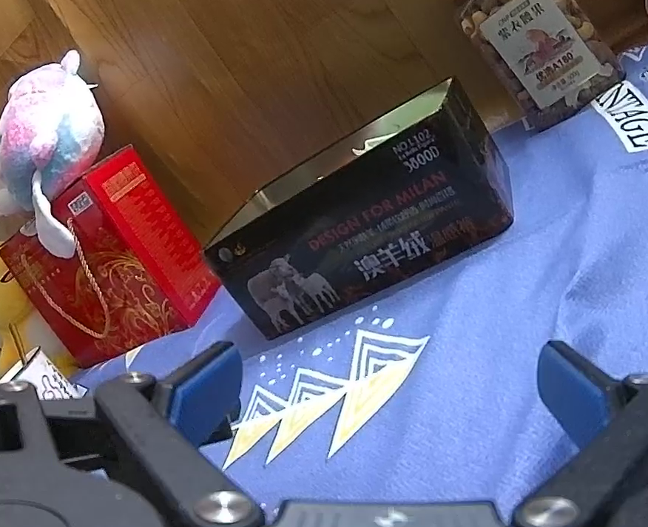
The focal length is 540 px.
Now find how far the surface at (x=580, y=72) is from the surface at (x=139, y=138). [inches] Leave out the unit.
19.1
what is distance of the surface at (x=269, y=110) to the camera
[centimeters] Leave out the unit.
56.9
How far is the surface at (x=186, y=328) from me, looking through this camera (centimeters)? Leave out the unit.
57.5
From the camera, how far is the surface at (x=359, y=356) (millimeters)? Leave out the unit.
309
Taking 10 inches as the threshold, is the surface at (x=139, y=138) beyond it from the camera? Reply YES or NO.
YES.
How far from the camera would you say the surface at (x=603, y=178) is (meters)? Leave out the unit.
0.263
